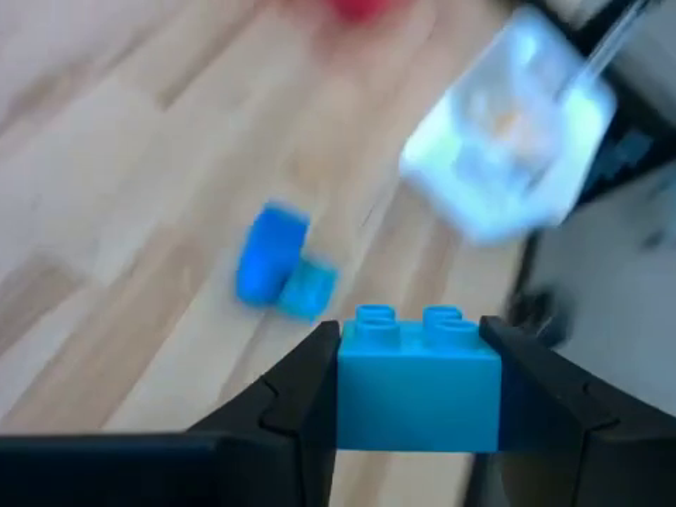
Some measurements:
Query: Please tell me the depth of pixel 535,200 as seen from the camera.
A. 71.5cm
B. 41.3cm
Result: B
Query: Camera distance of the light-blue brick at 418,379?
A. 4.6cm
B. 8.4cm
Result: B
Query: Which is nearer to us in this shot, pixel 387,471 or pixel 261,121?
A. pixel 261,121
B. pixel 387,471
Result: B
Query: Is pixel 375,397 nearer to the camera than pixel 69,31, or the other way round?
A. pixel 375,397
B. pixel 69,31
Result: A
Query: Find which of pixel 6,140 and pixel 665,288 lies farther from the camera.
A. pixel 665,288
B. pixel 6,140
Result: A
